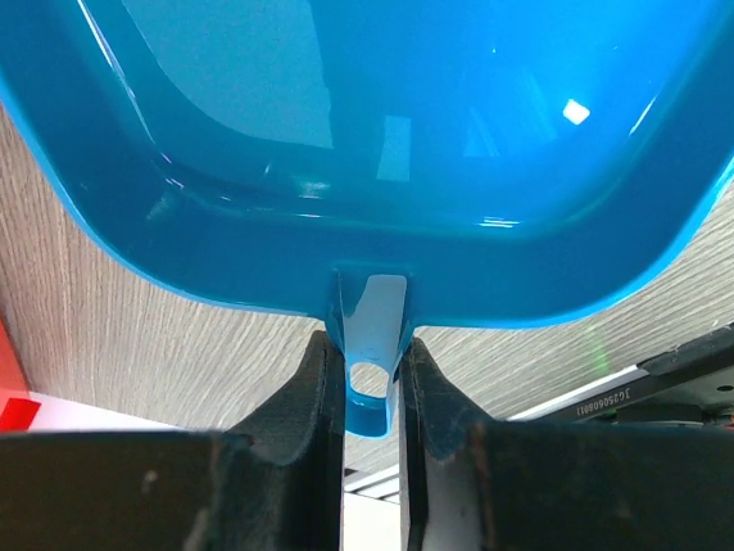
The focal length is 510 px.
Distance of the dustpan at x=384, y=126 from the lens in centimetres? Roughly 10.6 cm.
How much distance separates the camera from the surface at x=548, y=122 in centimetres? Roughly 10.2 cm.
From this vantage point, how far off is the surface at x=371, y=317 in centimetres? Roughly 12.2 cm.
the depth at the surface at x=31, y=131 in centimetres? Roughly 8.3 cm.
